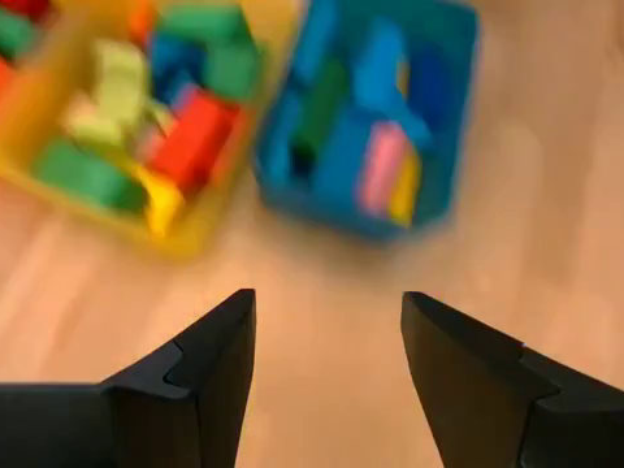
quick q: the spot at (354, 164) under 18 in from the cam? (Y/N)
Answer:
Y.
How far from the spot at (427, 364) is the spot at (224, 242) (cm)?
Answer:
Approximately 21.9 cm.
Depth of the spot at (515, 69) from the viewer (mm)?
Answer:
Approximately 397 mm.
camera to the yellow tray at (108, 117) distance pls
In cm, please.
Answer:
Approximately 24.9 cm.
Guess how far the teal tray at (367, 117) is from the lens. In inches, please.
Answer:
Approximately 11.8 in.
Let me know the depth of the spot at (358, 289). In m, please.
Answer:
Approximately 0.303 m.
